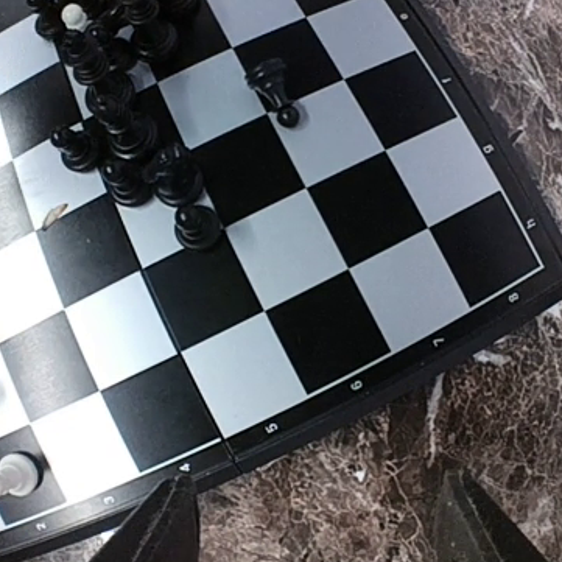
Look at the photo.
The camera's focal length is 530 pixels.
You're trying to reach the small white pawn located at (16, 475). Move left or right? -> Left
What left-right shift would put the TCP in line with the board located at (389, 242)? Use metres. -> 0.025 metres to the right
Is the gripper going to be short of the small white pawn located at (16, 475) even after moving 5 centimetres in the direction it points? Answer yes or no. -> No
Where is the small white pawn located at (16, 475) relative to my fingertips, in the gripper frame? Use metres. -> 0.104 metres to the left, 0.054 metres down, 0.039 metres forward
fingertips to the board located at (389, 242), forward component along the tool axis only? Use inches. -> 4.0 inches
